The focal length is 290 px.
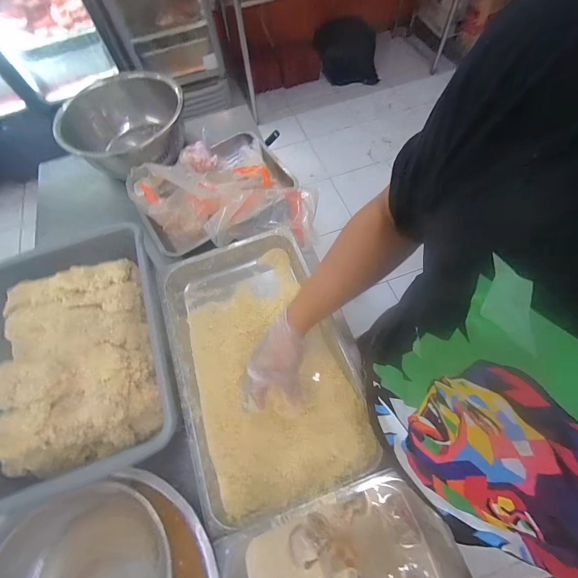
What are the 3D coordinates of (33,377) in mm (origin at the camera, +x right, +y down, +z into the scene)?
(-407, 141, 467)

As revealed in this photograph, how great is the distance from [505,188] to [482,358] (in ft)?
0.513

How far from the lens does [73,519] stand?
0.471 meters

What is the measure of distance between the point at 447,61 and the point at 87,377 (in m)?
2.859

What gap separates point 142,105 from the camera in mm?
909

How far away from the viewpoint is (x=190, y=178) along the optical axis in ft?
2.345

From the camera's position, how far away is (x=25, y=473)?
0.478 metres

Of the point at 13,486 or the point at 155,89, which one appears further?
the point at 155,89

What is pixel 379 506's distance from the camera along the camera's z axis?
0.479 m

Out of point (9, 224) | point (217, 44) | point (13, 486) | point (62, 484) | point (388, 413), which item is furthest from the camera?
point (9, 224)

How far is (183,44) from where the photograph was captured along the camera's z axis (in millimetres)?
1797

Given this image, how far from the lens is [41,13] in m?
1.583

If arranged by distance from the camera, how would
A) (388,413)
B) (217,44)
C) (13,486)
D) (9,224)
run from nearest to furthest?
1. (388,413)
2. (13,486)
3. (217,44)
4. (9,224)

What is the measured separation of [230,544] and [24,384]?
0.400 metres

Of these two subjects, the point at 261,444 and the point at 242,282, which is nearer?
the point at 261,444

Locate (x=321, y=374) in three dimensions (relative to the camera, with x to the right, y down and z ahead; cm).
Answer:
(6.6, 17.3, 59.4)

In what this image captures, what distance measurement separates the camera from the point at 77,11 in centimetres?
149.1

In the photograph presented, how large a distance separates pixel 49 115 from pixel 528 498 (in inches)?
101.84

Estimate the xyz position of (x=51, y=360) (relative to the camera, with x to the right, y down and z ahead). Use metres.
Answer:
(-0.387, 0.117, 0.479)

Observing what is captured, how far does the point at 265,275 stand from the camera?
710mm

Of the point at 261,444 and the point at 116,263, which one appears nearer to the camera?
the point at 261,444

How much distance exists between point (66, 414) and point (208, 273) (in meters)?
0.374

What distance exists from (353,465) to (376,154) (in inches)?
76.22
